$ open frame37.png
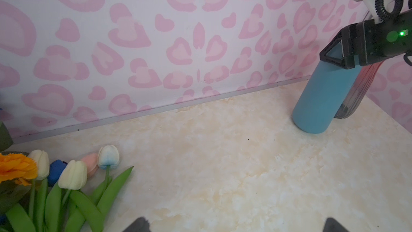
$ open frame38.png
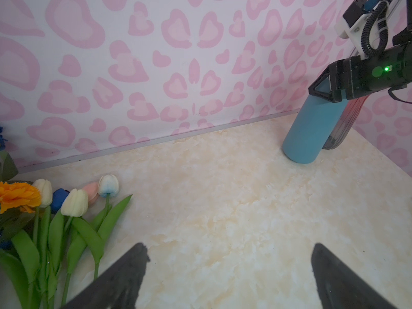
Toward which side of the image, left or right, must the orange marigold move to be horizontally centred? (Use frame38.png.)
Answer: right
